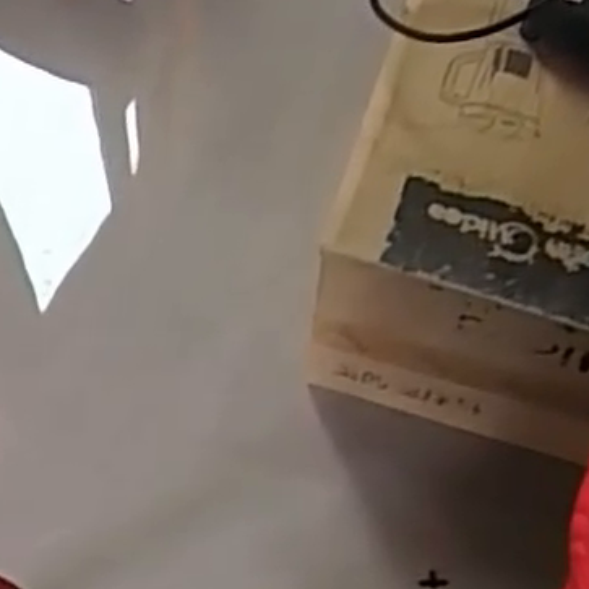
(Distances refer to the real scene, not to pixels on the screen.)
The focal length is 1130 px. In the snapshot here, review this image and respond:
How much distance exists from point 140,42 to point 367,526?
1163 mm

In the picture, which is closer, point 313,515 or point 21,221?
point 313,515

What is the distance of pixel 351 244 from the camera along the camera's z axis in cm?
77.2

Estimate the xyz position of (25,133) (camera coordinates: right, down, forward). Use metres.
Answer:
(-0.451, -0.269, 1.900)

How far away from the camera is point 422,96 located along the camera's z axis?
838mm

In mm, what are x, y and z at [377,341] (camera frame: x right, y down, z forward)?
(61, 35, 839)

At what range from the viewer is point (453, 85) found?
2.797 feet

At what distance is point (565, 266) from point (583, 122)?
135 mm

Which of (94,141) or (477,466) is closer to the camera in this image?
(477,466)

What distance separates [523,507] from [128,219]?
1.372 m

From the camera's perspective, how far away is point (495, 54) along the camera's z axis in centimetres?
87.6

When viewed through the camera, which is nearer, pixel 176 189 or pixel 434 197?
pixel 434 197

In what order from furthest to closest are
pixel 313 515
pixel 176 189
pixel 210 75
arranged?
pixel 176 189 → pixel 210 75 → pixel 313 515

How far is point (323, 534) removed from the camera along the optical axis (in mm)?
857

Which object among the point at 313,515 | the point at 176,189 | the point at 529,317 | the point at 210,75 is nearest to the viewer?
the point at 529,317

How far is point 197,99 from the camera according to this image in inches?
71.73

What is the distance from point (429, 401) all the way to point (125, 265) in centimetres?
129.3

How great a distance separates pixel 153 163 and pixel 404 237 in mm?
1263

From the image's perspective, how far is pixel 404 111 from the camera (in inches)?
32.64

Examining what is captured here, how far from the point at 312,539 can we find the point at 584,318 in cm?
26.8

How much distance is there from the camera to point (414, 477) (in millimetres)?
916

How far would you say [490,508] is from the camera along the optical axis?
896mm

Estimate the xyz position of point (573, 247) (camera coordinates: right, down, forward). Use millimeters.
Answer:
(193, -32, 791)
